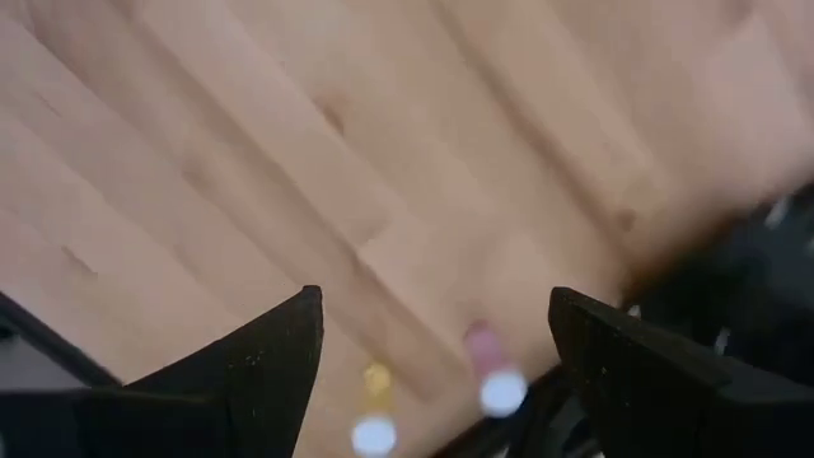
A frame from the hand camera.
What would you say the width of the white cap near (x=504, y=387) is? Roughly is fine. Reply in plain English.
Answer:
The breadth of the white cap near (x=504, y=387) is about 26 millimeters.
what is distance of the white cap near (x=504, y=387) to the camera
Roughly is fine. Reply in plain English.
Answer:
In this image, the depth of the white cap near (x=504, y=387) is roughly 237 millimeters.
